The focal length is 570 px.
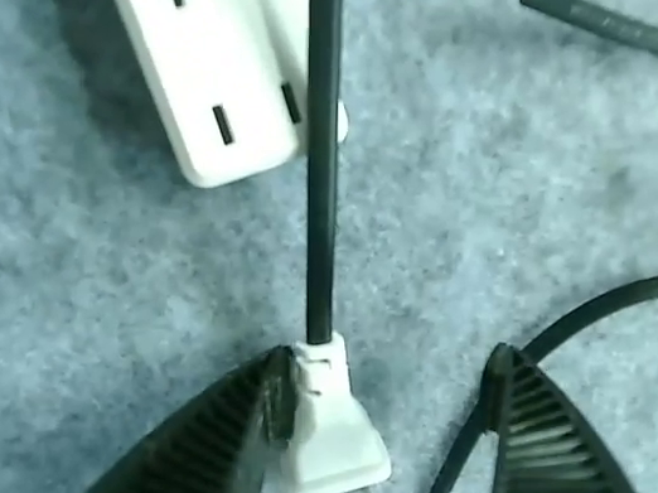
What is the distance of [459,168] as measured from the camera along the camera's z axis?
0.123 meters

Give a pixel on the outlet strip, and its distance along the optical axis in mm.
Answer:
(218, 62), 89 mm

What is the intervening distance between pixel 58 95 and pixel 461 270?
9.0cm

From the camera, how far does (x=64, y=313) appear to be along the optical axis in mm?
113

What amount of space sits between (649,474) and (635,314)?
53 mm

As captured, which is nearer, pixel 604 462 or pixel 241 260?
pixel 604 462

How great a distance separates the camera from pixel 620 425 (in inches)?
6.07

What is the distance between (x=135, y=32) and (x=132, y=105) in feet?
0.072

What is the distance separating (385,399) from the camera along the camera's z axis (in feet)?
0.445

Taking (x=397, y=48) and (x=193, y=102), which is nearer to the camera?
(x=193, y=102)

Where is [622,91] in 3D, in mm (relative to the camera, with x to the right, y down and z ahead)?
(65, -34, 126)

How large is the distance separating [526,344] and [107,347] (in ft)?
0.317

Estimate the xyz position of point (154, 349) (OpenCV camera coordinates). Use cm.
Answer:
(-3.6, 2.2, 11.9)

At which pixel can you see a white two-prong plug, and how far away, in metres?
(332, 431), 0.114 metres

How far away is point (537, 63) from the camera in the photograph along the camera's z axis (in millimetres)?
120

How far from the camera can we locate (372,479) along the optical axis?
119 millimetres

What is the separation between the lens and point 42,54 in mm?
101

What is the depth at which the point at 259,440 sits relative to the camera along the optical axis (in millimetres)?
103

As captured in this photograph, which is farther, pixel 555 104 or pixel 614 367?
pixel 614 367
